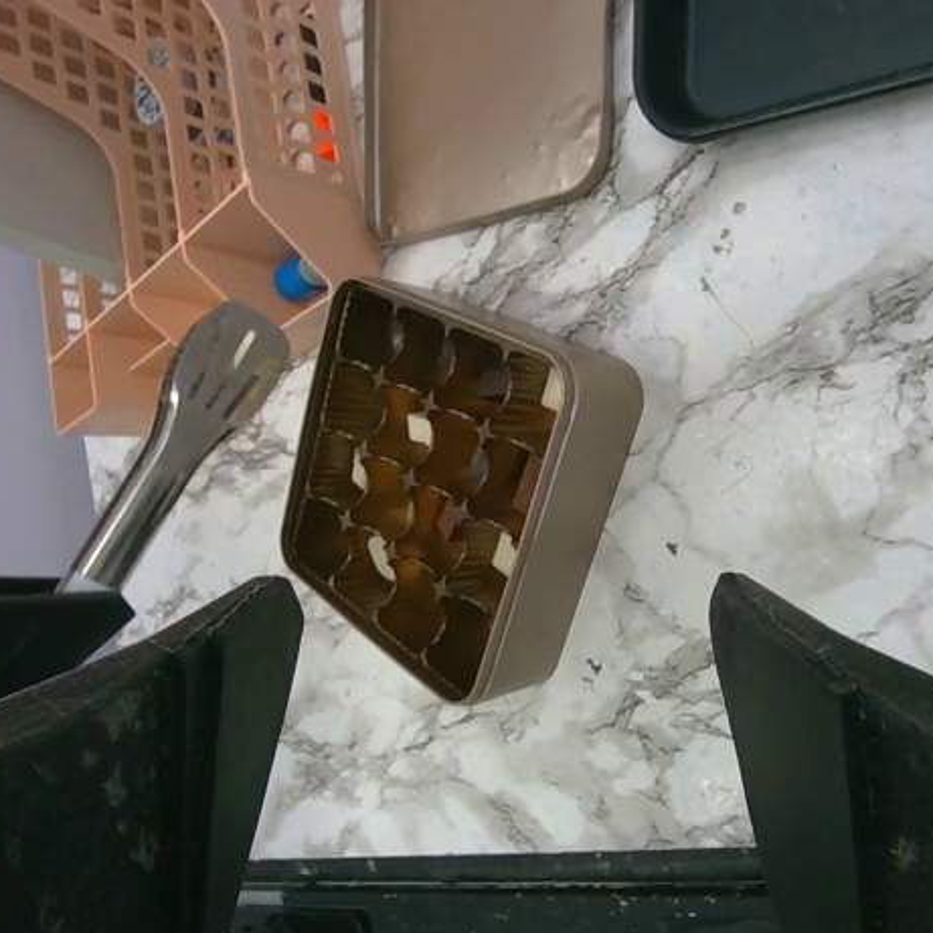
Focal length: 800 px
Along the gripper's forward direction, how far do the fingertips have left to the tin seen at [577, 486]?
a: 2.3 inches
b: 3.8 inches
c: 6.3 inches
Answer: c
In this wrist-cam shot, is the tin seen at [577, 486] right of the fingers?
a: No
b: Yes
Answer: b
